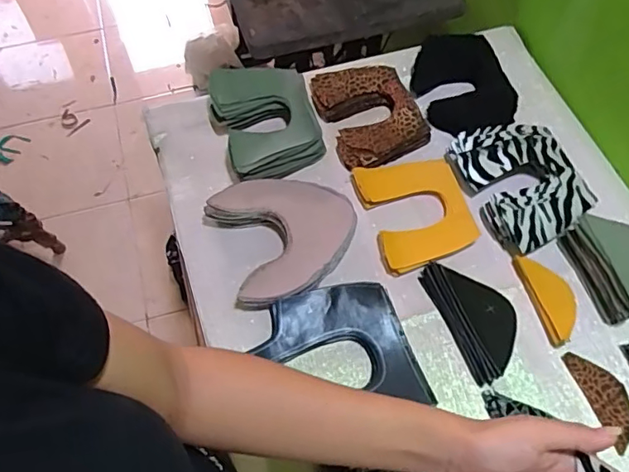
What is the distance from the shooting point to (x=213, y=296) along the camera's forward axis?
0.67 meters

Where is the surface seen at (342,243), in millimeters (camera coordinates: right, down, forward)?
(33, 9, 652)

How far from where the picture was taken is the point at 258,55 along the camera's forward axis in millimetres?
917

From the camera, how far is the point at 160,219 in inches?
63.41

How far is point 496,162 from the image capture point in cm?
71.4

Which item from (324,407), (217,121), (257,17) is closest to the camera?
(324,407)

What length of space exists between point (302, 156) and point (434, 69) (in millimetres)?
278

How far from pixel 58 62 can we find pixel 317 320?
1917 mm

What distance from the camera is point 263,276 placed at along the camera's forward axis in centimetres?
62.3

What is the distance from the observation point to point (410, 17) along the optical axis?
963 mm

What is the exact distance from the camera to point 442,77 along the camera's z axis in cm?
84.4

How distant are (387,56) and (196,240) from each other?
0.43 meters

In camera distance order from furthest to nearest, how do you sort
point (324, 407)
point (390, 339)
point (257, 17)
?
point (257, 17)
point (390, 339)
point (324, 407)

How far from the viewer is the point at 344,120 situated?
0.81 meters

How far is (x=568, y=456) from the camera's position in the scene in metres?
0.36

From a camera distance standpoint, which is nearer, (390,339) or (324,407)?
(324,407)

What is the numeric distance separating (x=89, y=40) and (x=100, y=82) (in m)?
0.25

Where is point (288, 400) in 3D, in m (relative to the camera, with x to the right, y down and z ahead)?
(-0.019, 0.119, 0.383)

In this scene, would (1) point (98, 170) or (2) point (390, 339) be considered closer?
(2) point (390, 339)

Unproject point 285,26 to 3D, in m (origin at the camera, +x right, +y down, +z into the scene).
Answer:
(-0.050, -0.353, 0.895)

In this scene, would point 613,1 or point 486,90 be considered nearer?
point 613,1

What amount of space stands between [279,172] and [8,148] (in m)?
1.43

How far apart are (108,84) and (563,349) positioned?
1.83 m
